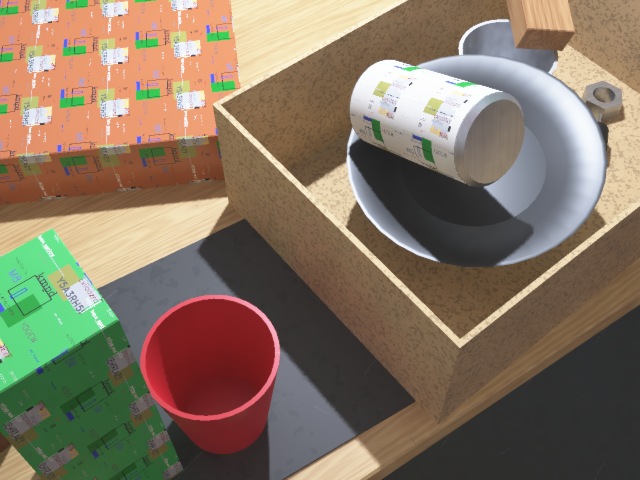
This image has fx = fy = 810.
Is the surface at [14, 71] set back farther from the camera than the plate near [502, 209]?

Yes.

How far from the plate near [502, 209] is the can near [438, 121], in centimetres? No need to be exact.

Roughly 11cm.

How far does the nut near [604, 95] lie from the point of view of this shot, in centimetres? No need to be exact.

Roughly 75cm.

